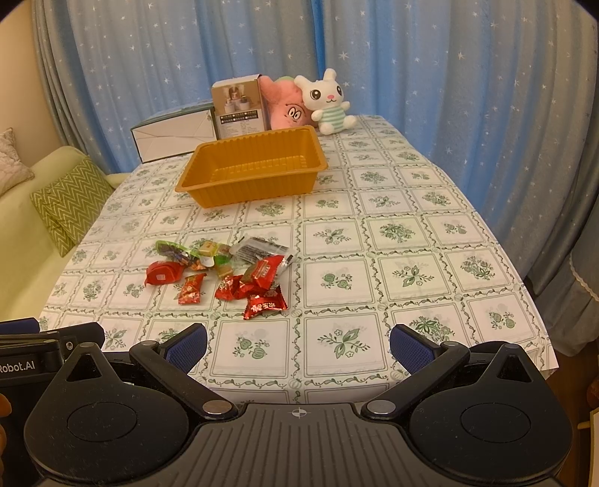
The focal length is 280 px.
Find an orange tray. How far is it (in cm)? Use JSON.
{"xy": [271, 163], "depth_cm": 61.0}
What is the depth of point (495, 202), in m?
1.015
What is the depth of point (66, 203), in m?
0.963
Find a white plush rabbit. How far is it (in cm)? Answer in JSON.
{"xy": [323, 95], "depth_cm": 64.7}
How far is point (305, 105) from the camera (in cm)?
69.4
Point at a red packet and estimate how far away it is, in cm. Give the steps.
Location: (273, 301)
Edge pixels: (246, 307), (283, 297)
Span in the image = √((283 − 246)² + (307 − 297)²) = 38 px
True span ≈ 4.6 cm
Distance = focal length × true span ÷ span in the image = 280 × 4.6 ÷ 38 = 33.9 cm
